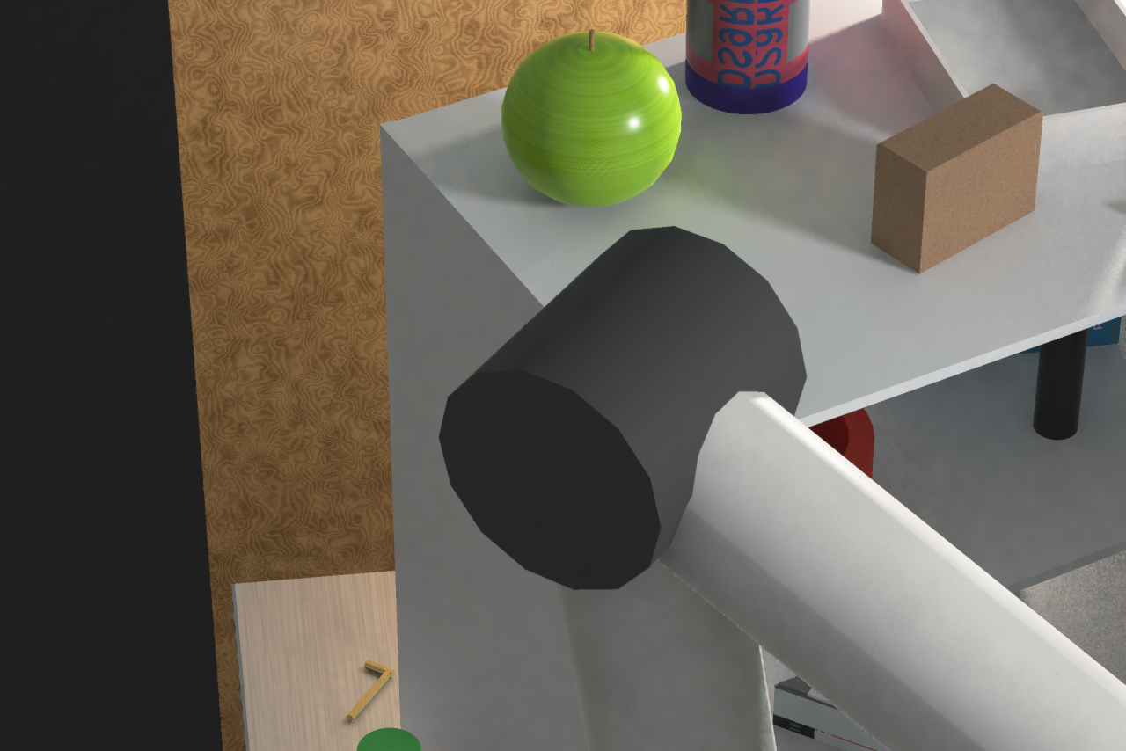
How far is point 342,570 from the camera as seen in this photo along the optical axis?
8.765 feet

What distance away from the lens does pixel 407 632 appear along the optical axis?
80.38 inches

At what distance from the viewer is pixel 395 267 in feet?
6.22

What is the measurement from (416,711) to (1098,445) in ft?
1.32

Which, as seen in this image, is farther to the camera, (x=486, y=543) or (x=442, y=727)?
(x=442, y=727)

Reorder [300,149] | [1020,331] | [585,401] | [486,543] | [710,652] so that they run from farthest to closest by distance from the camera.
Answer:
1. [300,149]
2. [486,543]
3. [1020,331]
4. [710,652]
5. [585,401]

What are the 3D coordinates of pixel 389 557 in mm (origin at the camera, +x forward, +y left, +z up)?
(2669, 118, -124)

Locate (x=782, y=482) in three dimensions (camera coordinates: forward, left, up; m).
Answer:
(1.522, -0.085, -0.041)

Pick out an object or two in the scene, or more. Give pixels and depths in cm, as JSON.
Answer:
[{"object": "hex key", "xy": [374, 689], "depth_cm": 219.2}, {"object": "box", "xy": [955, 178], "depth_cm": 174.6}]

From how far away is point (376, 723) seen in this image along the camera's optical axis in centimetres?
217.7

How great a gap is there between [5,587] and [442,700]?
1339mm

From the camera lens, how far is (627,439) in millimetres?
1493

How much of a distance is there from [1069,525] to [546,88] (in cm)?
33.0

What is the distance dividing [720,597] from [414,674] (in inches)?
21.14

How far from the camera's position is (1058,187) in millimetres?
1817

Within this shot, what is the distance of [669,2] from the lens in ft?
7.94

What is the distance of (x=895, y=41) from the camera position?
1.90 meters

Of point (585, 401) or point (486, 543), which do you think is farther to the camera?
point (486, 543)
